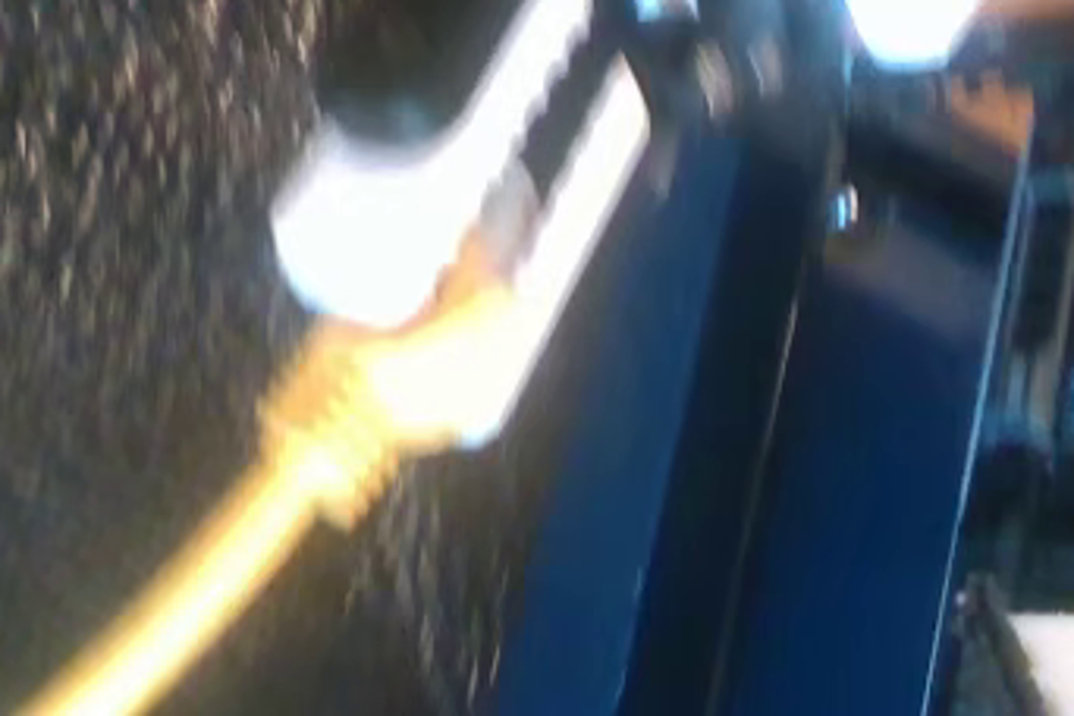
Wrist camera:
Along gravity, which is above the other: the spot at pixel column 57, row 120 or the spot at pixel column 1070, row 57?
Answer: The spot at pixel column 1070, row 57.
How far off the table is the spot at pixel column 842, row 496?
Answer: 0.024 metres.
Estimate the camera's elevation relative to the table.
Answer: 0.477 metres.
